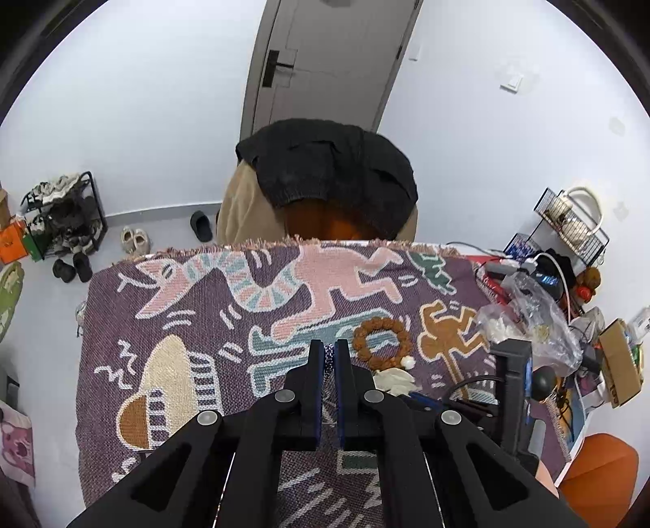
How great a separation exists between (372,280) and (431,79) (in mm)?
1297

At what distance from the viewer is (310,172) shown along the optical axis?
50.1 cm

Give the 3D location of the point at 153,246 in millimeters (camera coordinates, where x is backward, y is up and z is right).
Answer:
(-1279, 224, -1086)

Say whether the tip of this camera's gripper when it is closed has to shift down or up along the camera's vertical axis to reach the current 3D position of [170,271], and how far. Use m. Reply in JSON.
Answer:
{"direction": "up", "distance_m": 0.052}

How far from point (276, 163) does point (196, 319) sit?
1.146 feet

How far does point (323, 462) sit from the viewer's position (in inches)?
8.97

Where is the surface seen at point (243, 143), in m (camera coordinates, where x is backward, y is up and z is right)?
(-0.495, 0.324, -0.195)

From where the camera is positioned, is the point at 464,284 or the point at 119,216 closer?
the point at 464,284

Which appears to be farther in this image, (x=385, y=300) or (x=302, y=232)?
(x=302, y=232)

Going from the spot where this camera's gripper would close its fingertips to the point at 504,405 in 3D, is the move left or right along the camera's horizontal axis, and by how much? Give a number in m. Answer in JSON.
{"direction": "right", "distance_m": 0.139}

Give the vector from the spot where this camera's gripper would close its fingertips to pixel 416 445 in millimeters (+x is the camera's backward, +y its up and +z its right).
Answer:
(76, -10, 25)

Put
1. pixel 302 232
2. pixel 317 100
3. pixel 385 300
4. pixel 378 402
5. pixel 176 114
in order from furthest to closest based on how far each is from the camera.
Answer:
pixel 317 100 > pixel 176 114 > pixel 302 232 > pixel 385 300 > pixel 378 402

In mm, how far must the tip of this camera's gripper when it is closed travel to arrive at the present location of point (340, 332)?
225

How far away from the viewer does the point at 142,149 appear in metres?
1.025

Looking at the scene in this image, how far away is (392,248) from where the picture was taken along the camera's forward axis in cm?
49.9

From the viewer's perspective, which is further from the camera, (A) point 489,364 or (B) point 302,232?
(B) point 302,232

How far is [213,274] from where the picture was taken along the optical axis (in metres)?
0.350

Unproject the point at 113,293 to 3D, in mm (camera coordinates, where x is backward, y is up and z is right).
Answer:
(-276, -16, -324)

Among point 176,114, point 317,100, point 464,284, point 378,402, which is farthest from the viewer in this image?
point 317,100

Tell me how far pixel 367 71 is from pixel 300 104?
0.483 metres

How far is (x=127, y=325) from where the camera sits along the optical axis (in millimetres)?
263

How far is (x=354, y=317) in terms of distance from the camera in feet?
1.232

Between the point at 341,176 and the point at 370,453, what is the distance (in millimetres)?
566

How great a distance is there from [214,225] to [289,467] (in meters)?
1.563

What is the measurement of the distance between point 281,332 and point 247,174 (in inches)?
14.20

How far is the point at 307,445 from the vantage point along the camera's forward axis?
0.220ft

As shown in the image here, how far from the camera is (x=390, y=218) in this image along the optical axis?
0.627m
